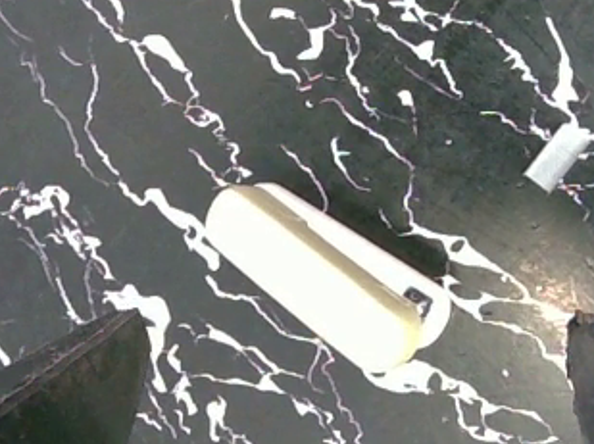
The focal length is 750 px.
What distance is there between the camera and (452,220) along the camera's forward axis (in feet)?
1.02

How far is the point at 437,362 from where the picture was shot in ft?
1.06

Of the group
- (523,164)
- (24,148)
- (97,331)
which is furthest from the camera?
(24,148)

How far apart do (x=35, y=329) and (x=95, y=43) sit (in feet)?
0.52

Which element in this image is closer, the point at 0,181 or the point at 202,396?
the point at 202,396

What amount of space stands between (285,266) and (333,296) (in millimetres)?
25

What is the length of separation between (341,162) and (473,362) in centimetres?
10.4

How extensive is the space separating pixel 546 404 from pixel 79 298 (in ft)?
0.79

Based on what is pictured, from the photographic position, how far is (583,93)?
0.28m

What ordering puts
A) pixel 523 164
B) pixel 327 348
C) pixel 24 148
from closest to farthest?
pixel 523 164
pixel 327 348
pixel 24 148

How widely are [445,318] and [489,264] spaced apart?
0.03 meters

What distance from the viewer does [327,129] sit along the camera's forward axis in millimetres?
331

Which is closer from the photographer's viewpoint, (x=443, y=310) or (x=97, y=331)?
(x=97, y=331)

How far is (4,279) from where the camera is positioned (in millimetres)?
425

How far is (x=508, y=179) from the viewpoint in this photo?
11.81 inches

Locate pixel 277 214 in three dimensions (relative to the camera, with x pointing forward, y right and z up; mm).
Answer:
(307, -7, 3)

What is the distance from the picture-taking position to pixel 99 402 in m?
0.13

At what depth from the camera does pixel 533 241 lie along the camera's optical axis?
0.980 ft

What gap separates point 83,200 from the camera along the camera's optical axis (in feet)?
1.29

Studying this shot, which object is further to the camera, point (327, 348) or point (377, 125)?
point (327, 348)

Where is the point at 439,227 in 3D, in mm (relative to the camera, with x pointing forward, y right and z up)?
(315, 61, -3)

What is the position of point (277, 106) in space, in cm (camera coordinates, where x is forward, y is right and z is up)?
(34.0, -0.8, 5.2)
